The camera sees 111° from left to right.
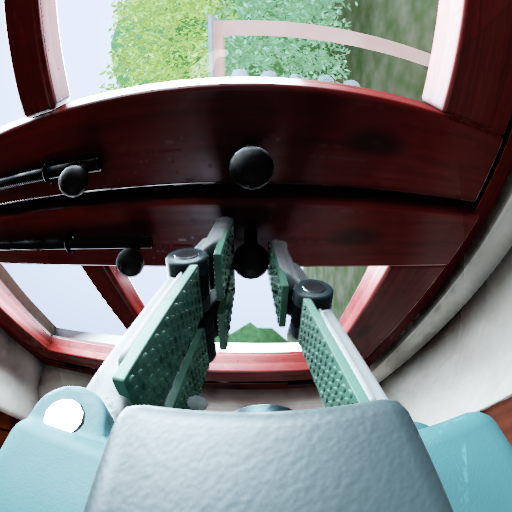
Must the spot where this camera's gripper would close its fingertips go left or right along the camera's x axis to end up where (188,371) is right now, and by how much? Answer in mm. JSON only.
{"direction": "left", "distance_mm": 24}

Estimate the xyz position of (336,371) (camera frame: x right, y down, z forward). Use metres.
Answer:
(0.027, 0.039, 0.081)

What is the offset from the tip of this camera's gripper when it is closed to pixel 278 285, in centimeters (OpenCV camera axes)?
(1.5, 0.6, -3.9)

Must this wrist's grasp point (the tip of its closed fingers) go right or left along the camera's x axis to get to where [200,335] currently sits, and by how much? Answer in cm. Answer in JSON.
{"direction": "left", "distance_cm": 2.3}

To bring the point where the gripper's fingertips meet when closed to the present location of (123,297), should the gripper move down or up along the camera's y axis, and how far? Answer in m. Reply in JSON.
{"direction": "down", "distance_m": 0.040}

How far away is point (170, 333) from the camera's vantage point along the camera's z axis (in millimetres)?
79

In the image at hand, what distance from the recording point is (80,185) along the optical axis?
0.461 ft

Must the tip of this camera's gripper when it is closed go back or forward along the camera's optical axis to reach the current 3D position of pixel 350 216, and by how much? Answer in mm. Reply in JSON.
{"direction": "forward", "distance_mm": 19}

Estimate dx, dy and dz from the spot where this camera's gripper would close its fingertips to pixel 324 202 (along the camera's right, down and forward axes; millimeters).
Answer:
(53, -49, 11)

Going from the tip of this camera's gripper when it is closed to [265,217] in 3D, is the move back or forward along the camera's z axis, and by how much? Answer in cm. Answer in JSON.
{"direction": "forward", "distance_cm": 2.0}

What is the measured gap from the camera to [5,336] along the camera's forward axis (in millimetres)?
415

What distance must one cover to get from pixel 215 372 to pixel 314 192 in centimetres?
40.6

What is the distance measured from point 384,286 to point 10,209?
40.8cm

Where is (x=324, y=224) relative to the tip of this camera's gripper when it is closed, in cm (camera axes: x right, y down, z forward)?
(5.6, -3.4, 2.5)

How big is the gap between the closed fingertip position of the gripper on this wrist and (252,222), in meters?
0.04

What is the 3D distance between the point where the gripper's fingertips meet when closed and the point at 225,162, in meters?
0.08

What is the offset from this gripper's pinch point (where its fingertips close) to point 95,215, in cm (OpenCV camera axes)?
(-12.7, -4.2, 1.1)

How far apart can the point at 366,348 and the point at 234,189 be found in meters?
0.36

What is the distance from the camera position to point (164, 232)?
8.02 inches

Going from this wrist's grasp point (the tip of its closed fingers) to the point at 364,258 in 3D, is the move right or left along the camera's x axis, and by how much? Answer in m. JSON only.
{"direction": "right", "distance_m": 0.104}
